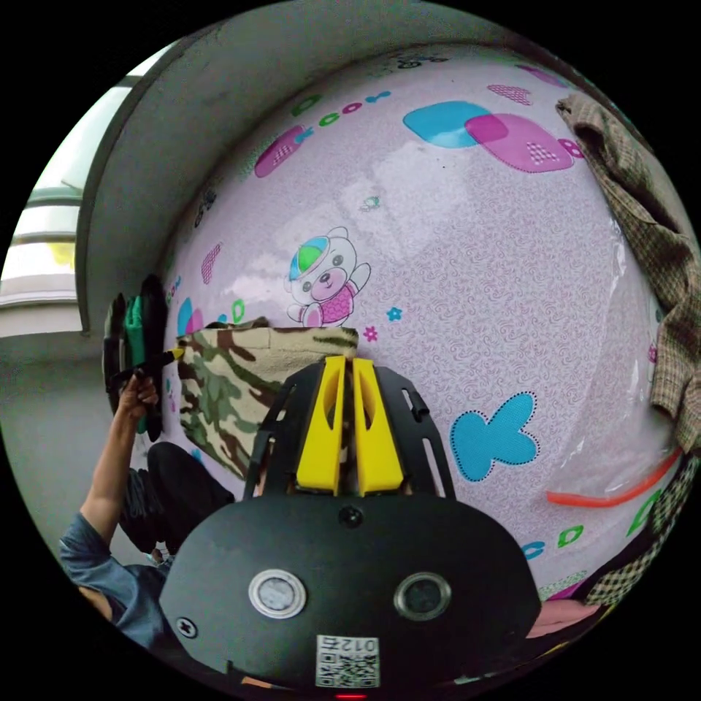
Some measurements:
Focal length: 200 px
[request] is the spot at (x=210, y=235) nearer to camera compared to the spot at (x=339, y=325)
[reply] no
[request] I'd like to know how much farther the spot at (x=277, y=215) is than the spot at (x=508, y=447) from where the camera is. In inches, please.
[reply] 4.4 inches.
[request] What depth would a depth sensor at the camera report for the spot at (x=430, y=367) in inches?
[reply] It's roughly 6.9 inches from the lens.
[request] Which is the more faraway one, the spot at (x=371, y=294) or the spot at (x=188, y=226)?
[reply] The spot at (x=188, y=226).
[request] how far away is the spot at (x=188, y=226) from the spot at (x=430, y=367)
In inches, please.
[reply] approx 30.6 inches
